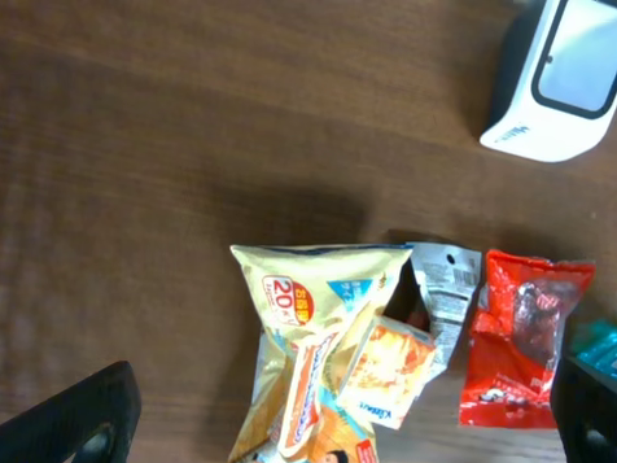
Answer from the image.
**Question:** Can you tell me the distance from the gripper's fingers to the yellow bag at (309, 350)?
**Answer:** 187mm

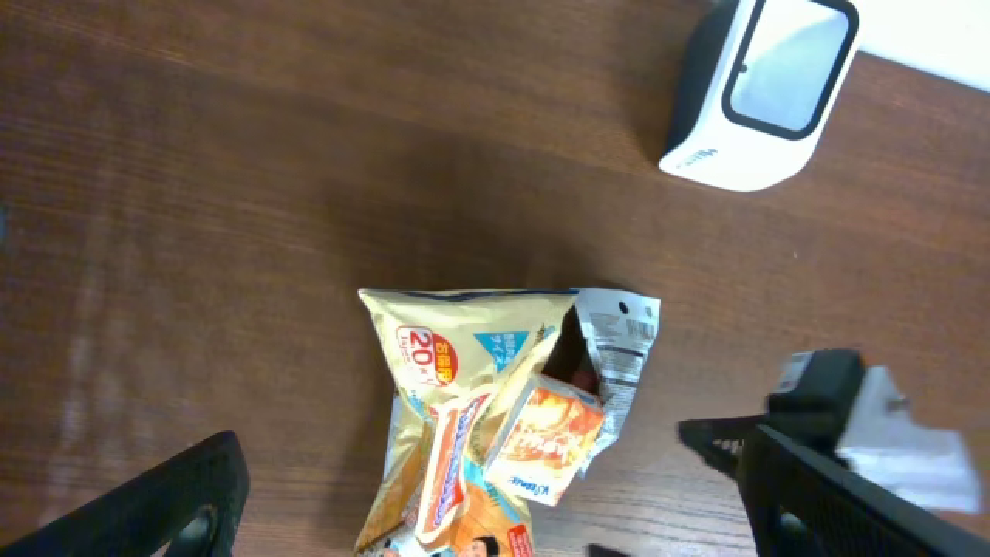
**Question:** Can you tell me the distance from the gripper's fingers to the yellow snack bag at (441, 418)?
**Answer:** 185mm

